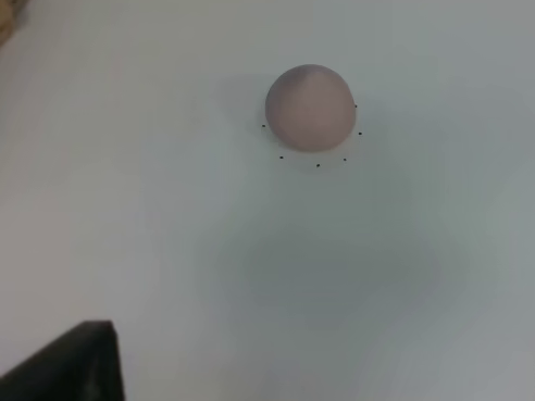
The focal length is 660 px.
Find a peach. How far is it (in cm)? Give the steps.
Pixel: (312, 107)
Edge pixels: (265, 108), (355, 108)
Span in pixels = 355 - 265 = 90 px
True span ≈ 6.6 cm
Distance = focal length · true span / span in pixels = 660 · 6.6 / 90 = 48.4 cm
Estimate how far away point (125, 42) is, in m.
0.57
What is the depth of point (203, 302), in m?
0.41
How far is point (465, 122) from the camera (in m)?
0.53
